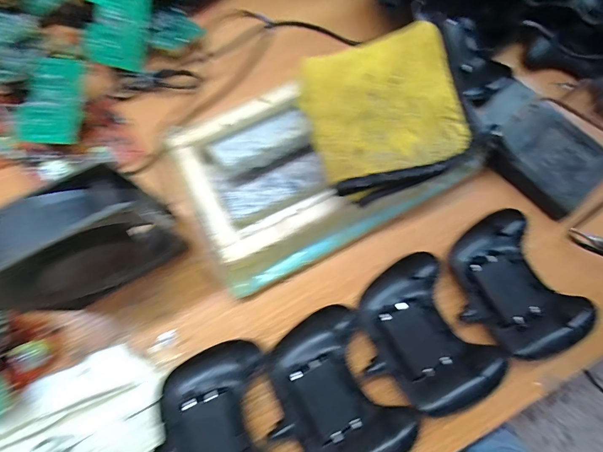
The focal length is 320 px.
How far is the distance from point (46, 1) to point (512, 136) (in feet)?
1.711

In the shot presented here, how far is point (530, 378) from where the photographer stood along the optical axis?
272 millimetres

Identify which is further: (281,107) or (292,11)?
(292,11)

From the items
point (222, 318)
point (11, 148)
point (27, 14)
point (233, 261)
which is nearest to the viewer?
point (233, 261)

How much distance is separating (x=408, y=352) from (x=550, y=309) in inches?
5.20

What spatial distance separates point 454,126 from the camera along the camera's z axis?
0.899 ft

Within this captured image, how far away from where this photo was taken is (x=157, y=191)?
0.308 meters

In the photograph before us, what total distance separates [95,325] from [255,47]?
335 millimetres

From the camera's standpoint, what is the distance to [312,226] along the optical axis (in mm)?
273

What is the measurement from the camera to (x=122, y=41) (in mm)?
338

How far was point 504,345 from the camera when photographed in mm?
267

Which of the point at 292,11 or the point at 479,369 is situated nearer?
the point at 479,369

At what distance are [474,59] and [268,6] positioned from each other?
0.798ft

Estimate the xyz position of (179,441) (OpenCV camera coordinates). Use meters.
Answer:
(-0.094, 0.166, 0.245)

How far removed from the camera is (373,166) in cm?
25.9

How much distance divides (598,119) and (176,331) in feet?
1.500

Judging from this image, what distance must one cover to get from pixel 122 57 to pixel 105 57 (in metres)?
0.017

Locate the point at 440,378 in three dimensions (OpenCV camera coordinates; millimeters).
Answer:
(114, 126, 263)

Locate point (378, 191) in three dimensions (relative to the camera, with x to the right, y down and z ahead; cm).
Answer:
(6.4, -2.9, 26.5)

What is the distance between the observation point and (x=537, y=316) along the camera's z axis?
275 mm

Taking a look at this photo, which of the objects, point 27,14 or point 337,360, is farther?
point 27,14

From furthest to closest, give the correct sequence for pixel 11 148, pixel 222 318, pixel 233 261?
pixel 11 148 → pixel 222 318 → pixel 233 261

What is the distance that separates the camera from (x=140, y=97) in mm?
341
